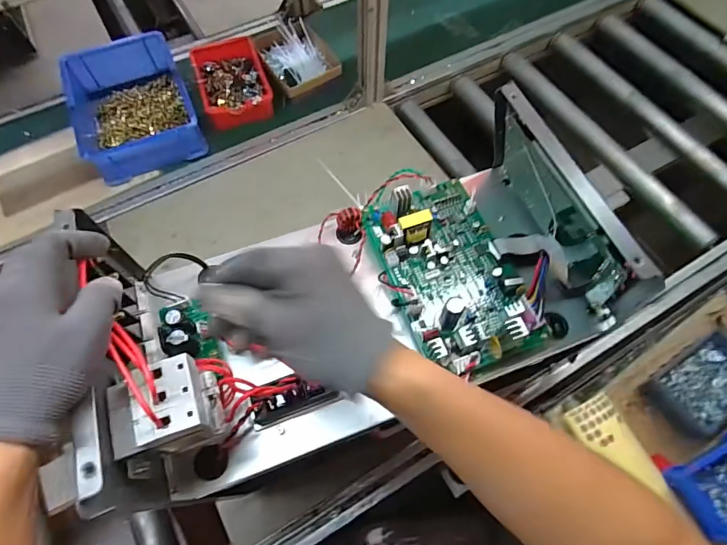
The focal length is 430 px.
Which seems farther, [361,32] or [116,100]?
[116,100]

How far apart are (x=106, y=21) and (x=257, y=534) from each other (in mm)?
1229

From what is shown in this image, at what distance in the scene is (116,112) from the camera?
87.1 cm

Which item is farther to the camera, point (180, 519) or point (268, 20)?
point (268, 20)

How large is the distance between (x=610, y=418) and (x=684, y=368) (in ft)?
0.439

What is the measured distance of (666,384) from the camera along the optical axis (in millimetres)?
587

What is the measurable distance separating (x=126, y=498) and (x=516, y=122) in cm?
46.3

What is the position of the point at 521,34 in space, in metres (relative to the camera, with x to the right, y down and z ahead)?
(0.382, -0.574, 1.029)

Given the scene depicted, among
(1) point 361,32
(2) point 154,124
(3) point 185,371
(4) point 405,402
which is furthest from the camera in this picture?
(2) point 154,124

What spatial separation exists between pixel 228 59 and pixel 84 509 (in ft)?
2.975

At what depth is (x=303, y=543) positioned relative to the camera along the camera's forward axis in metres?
0.573

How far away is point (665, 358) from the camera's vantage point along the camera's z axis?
2.010 ft

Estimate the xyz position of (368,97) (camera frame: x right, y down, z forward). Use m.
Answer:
(0.009, -0.362, 0.879)

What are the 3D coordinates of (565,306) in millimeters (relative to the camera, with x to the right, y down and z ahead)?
(216, 36, 458)

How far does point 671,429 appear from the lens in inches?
23.04

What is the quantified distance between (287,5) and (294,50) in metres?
0.156

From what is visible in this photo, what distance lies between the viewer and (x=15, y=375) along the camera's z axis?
24.6 centimetres

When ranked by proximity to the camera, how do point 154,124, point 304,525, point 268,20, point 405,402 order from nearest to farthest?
point 405,402
point 304,525
point 154,124
point 268,20

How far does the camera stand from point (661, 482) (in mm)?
564

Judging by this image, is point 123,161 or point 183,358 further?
point 123,161

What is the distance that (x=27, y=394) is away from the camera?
0.799 ft

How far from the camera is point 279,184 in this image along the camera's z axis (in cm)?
84.5

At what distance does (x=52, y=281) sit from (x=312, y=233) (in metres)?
0.261
